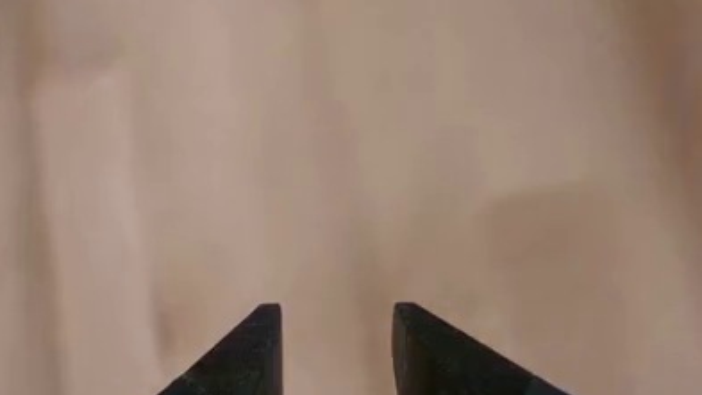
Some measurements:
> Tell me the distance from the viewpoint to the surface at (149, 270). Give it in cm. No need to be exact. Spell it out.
twenty-four centimetres
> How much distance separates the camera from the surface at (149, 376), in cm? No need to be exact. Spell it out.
twenty-four centimetres
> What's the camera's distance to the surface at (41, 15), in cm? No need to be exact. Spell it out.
twenty-six centimetres
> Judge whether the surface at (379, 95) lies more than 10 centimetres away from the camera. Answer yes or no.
yes
